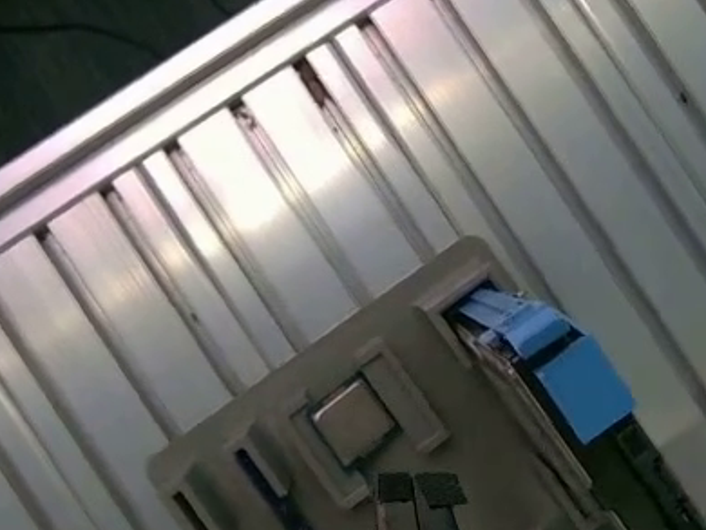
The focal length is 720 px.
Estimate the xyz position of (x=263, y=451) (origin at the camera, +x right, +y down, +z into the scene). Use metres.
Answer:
(-0.043, 0.089, 0.350)

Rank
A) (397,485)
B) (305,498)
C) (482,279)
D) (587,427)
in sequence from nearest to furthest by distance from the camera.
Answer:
(397,485) → (587,427) → (482,279) → (305,498)

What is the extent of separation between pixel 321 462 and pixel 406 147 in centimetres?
16.5

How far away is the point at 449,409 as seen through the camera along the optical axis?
36.5 cm

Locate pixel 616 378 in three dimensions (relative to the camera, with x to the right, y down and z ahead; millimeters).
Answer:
(79, 34, 214)

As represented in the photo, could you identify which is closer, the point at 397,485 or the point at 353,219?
the point at 397,485

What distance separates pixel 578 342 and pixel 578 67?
0.212m

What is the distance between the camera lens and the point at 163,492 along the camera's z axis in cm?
34.7

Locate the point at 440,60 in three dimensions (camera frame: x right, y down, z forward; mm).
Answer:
(46, -107, 372)

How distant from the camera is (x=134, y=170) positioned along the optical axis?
0.373m

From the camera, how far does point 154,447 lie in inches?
14.75

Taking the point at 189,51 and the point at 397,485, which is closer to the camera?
the point at 397,485

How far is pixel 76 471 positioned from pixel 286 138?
20.3 cm

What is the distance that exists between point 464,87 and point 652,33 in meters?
0.105

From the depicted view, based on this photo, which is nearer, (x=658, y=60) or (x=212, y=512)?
(x=212, y=512)

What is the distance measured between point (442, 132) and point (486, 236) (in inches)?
2.31

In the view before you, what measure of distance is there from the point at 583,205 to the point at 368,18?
15.1 cm

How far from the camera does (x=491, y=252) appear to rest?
1.203 feet

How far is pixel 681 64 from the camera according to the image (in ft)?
1.217

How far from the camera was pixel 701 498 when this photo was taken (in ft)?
1.228

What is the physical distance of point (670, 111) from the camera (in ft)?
1.223

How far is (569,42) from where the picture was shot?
0.372 meters

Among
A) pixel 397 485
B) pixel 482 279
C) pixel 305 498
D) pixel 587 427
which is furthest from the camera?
pixel 305 498
